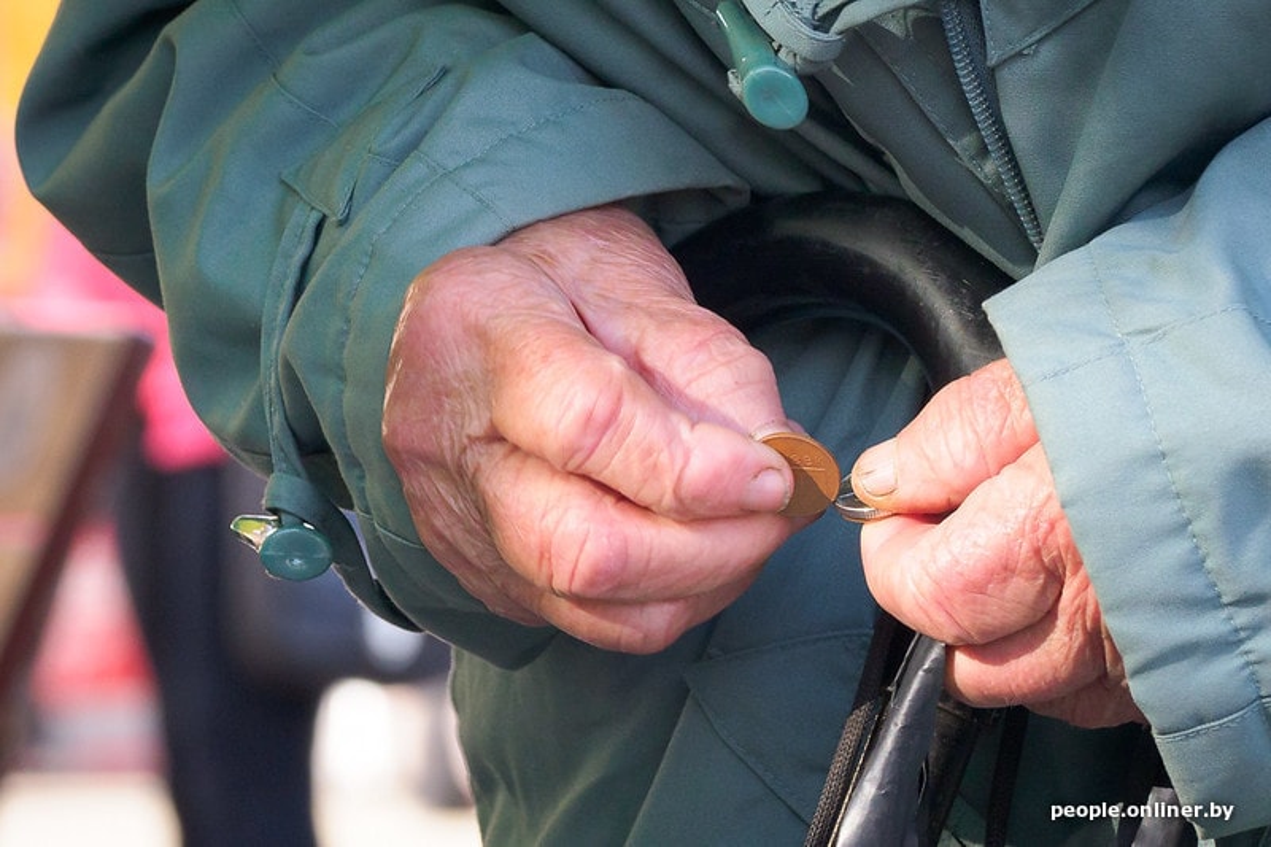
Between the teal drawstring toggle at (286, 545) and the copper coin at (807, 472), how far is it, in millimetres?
162 millimeters
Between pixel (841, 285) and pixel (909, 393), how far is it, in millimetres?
40 millimeters
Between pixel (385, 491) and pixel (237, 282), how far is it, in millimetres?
84 millimeters
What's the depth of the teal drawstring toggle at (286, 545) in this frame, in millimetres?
619 millimeters
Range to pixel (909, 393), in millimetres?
607 millimeters
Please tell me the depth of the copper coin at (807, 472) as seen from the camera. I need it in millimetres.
535 millimeters
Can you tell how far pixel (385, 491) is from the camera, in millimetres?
612 millimeters
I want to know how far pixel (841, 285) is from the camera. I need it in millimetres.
587 millimeters
